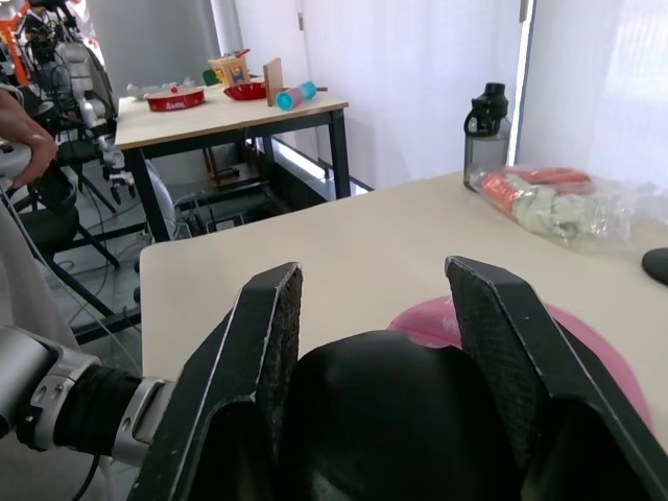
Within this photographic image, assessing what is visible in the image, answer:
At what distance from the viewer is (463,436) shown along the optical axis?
64 mm

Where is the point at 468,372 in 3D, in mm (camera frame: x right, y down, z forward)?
(25, 23, 76)

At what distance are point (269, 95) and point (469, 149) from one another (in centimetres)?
91.7

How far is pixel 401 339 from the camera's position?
80mm

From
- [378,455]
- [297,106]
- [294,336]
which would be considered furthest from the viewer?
[297,106]

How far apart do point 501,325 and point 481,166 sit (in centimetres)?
74.7

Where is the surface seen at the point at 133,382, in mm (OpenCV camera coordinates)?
(-147, 99, 295)

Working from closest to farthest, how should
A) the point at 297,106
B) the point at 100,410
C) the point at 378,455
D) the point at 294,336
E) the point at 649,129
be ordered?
1. the point at 378,455
2. the point at 294,336
3. the point at 100,410
4. the point at 649,129
5. the point at 297,106

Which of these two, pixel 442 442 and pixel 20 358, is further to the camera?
pixel 20 358

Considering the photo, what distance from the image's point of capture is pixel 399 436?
63mm

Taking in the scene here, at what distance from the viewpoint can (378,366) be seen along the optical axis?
73 mm

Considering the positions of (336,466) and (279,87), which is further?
(279,87)

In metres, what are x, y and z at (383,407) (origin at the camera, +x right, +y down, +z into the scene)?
(0.008, 0.026, 0.067)

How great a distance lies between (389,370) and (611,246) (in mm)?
607

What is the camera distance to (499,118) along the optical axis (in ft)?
2.380

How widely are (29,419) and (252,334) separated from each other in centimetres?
29.9

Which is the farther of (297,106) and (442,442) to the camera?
(297,106)

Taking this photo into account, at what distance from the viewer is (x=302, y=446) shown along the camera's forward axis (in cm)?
6.6

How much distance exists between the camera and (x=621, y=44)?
0.673 meters

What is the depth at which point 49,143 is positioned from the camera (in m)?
0.430

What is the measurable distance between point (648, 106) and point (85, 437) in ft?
2.815

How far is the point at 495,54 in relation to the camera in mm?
910

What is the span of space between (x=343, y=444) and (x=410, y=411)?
12 millimetres
